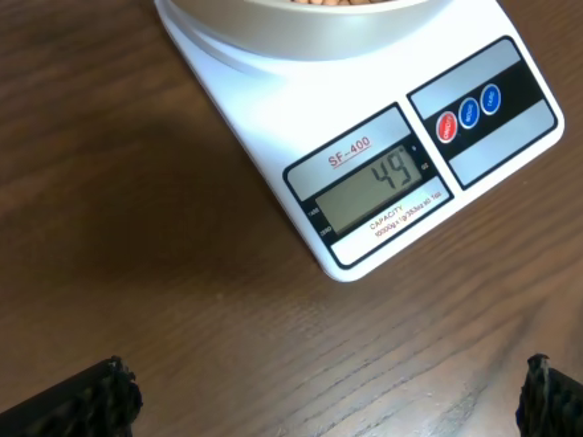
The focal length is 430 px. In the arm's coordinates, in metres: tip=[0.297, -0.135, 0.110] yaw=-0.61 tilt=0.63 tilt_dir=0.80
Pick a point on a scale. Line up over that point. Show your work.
Scale: at (386, 133)
Going straight down, the gripper lands at: (300, 347)
Gap right in the image ~ 0.038 m
Gap up in the image ~ 0.102 m
Image right, in the arm's axes = (cos(yaw), sin(yaw)) = (cos(-0.61), sin(-0.61)) = (0.820, -0.573)
Image up, in the arm's axes = (-sin(yaw), cos(yaw)) = (0.573, 0.820)
Move = gap right * image right + gap up * image up = 0.038 * (0.820, -0.573) + 0.102 * (0.573, 0.820) = (0.090, 0.062) m
Goal = tip + move = (0.297, -0.135) + (0.090, 0.062) = (0.387, -0.073) m
Distance to move = sqrt(0.090**2 + 0.062**2) = 0.109 m
Lined up before the move (within 0.02 m)? 0.109 >= 0.02, so no
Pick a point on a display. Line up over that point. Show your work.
Display: at (371, 187)
Going straight down, the gripper lands at: (300, 347)
Gap right in the image ~ 0.031 m
Gap up in the image ~ 0.076 m
Image right, in the arm's axes = (cos(yaw), sin(yaw)) = (cos(-0.61), sin(-0.61)) = (0.820, -0.573)
Image up, in the arm's axes = (-sin(yaw), cos(yaw)) = (0.573, 0.820)
Move = gap right * image right + gap up * image up = 0.031 * (0.820, -0.573) + 0.076 * (0.573, 0.820) = (0.069, 0.045) m
Goal = tip + move = (0.297, -0.135) + (0.069, 0.045) = (0.366, -0.090) m
Distance to move = sqrt(0.069**2 + 0.045**2) = 0.082 m
Lined up before the move (within 0.02 m)? 0.082 >= 0.02, so no
